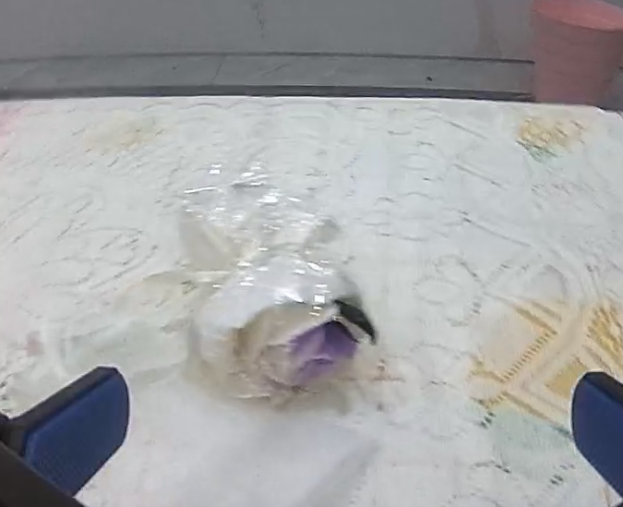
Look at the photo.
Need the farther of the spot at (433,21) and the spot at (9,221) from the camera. The spot at (433,21).
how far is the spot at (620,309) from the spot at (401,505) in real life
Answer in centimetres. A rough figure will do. 17 cm.
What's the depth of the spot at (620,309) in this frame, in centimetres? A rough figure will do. 34 cm.
